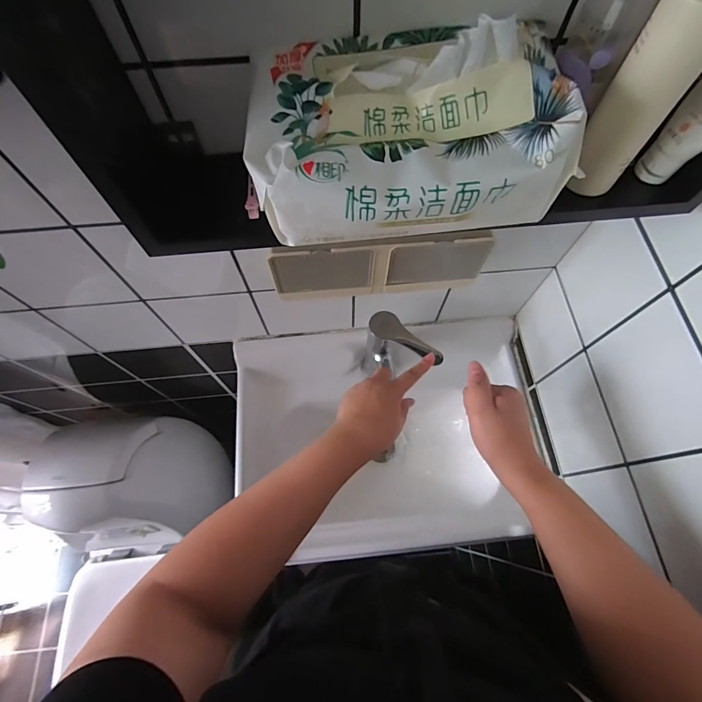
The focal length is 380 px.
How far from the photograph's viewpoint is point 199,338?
2.515 ft

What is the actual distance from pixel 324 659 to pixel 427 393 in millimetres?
582

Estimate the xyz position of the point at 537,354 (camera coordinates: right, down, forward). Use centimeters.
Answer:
(30.8, 0.6, 63.0)

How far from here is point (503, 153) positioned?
0.25 metres

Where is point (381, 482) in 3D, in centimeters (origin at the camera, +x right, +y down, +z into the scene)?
(6.2, 26.5, 76.6)

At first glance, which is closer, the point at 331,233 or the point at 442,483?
the point at 331,233

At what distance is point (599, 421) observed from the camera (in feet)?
1.63

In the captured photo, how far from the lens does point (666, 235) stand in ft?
1.22

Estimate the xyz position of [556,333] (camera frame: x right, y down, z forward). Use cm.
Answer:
(30.9, -2.6, 57.4)

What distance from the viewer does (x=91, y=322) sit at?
81.2cm

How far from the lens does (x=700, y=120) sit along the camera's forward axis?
27.9 centimetres

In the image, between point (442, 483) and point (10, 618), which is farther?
point (10, 618)

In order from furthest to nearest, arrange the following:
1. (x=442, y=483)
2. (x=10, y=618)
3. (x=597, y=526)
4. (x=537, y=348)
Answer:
(x=10, y=618), (x=442, y=483), (x=537, y=348), (x=597, y=526)

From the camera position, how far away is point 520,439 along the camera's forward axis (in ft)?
1.26

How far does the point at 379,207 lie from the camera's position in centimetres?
25.4

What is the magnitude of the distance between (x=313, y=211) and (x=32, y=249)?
0.73m

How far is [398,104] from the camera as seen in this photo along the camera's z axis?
0.26 metres

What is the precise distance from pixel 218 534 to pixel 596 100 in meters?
0.46

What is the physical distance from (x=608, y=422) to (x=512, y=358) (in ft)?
0.79

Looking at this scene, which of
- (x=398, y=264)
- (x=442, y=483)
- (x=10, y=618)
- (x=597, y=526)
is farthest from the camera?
(x=10, y=618)

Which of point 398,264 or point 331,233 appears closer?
point 331,233

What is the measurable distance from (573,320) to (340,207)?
42.2cm

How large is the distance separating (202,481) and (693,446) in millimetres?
1078
